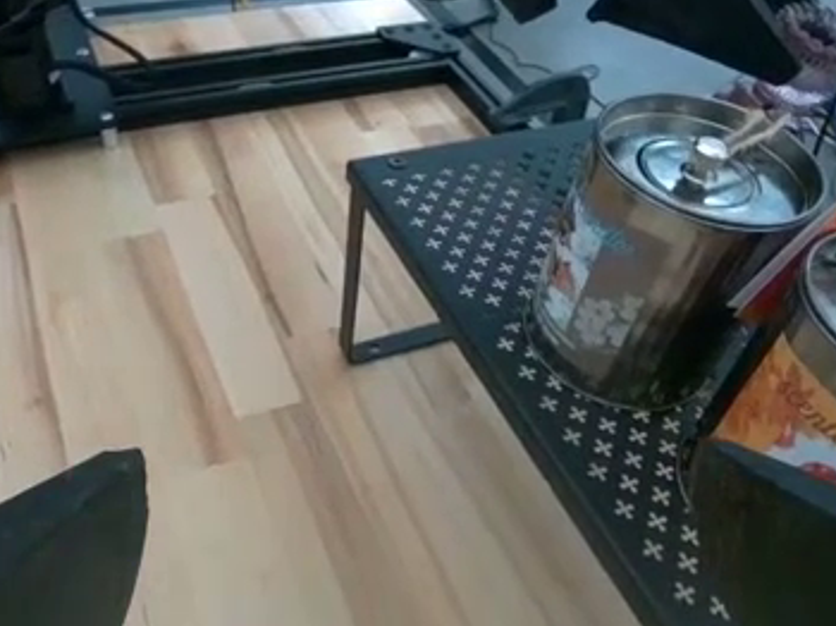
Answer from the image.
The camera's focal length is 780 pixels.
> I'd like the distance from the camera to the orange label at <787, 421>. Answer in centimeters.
21.8 cm
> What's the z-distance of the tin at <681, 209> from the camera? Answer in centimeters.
23.2 cm
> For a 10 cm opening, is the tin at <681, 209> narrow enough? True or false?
true
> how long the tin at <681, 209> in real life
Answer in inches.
4.4 in
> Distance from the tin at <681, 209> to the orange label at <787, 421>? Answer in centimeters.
6.8 cm
